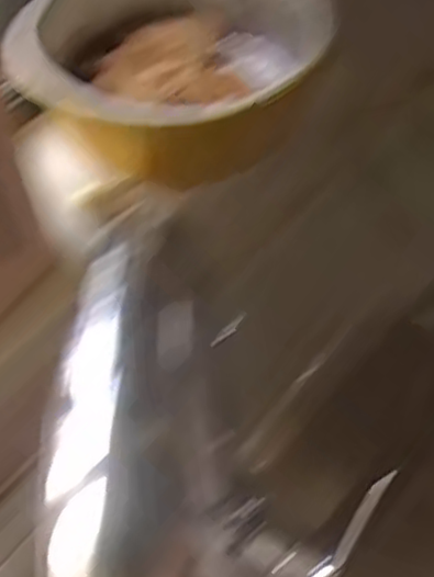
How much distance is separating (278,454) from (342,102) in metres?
0.383

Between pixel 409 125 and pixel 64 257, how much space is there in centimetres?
39.4

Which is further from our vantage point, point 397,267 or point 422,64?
point 397,267

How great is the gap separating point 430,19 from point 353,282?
0.259 metres

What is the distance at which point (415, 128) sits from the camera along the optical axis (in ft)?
2.261

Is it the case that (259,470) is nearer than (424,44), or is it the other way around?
(424,44)

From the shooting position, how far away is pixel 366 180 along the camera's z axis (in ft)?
2.399

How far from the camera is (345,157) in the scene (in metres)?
0.730

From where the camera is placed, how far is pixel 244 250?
796mm

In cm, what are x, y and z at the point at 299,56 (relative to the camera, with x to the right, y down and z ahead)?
(5.1, -14.3, 48.6)

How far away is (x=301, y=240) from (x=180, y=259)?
5.08 inches

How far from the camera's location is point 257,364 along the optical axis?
0.833 m

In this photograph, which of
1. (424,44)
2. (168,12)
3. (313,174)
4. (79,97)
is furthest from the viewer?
(313,174)

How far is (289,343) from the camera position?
813mm

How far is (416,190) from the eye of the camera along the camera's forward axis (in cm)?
71.4

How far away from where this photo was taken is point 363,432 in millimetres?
814

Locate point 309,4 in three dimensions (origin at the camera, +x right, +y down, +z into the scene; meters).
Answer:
(0.054, -0.165, 0.459)

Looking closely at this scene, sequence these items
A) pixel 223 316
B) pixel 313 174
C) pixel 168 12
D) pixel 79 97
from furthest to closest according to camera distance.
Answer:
pixel 223 316, pixel 313 174, pixel 168 12, pixel 79 97

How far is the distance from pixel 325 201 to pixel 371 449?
273 mm

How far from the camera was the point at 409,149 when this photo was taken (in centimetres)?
70.1

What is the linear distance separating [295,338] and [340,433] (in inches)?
4.72

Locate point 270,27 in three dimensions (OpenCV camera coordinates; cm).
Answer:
(3.4, -16.2, 49.1)

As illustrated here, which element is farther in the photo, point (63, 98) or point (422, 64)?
point (422, 64)
